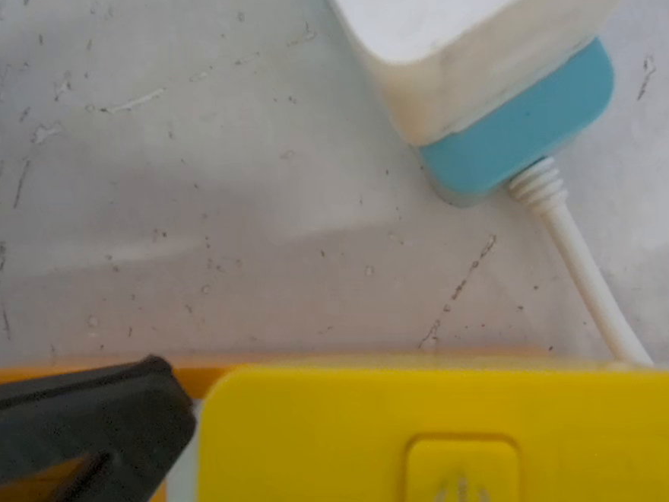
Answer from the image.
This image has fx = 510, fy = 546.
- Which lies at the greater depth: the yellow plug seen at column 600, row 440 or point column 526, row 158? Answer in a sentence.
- I'd go with point column 526, row 158.
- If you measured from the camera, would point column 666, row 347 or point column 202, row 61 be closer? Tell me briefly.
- Closer: point column 666, row 347
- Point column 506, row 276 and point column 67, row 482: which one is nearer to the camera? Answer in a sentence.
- It looks like point column 67, row 482 is nearer.
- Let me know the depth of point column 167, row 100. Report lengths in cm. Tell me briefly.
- Estimated at 16.7 cm.
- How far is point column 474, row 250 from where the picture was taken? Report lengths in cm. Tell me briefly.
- 14.8 cm, roughly.
